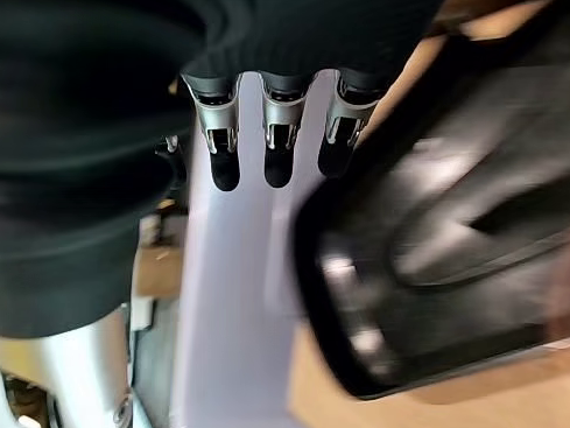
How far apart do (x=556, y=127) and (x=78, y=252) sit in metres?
0.200

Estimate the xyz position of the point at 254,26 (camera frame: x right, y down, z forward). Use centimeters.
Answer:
(-0.5, -3.3, 6.7)

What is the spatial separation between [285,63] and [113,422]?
0.099m

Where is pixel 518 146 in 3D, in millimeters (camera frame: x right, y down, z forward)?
(112, -32, 188)

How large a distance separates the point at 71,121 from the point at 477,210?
0.644 ft

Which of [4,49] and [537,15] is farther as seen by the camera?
[537,15]

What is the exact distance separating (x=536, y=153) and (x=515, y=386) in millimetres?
109

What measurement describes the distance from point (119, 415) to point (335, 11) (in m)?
0.107

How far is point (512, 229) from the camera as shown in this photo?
0.183m

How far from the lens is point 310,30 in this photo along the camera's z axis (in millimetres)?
72

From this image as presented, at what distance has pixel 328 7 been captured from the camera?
6.7 cm

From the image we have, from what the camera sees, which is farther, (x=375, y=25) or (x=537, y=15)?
(x=537, y=15)

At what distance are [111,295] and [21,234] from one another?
2.2cm

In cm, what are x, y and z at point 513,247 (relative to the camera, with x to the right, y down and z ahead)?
(10.9, 1.7, 18.2)

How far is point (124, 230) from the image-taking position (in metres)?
0.064

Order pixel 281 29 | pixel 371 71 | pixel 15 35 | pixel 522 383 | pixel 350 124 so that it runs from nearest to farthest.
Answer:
pixel 15 35
pixel 281 29
pixel 371 71
pixel 350 124
pixel 522 383

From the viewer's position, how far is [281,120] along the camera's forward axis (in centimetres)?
14.4

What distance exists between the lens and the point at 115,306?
73 millimetres

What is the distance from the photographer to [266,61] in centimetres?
7.7

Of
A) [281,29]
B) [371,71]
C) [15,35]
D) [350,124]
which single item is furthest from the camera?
[350,124]

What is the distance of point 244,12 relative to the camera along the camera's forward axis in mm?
63

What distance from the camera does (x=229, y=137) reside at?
14.6cm

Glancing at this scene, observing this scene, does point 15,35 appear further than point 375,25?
No
